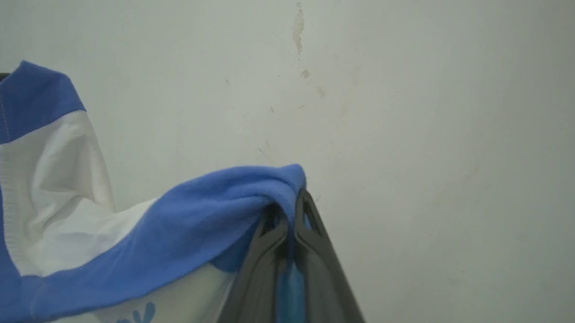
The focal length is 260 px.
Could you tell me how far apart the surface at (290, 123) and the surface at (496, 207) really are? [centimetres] Roughly 38.9cm
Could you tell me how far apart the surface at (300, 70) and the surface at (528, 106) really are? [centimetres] Roughly 37.0cm
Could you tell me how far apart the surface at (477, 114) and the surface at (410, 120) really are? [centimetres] Roughly 9.6cm
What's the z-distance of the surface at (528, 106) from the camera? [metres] Roughly 0.363m
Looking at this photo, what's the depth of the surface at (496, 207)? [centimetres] Roughly 39.5cm
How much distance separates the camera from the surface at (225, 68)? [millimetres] Roughly 597mm
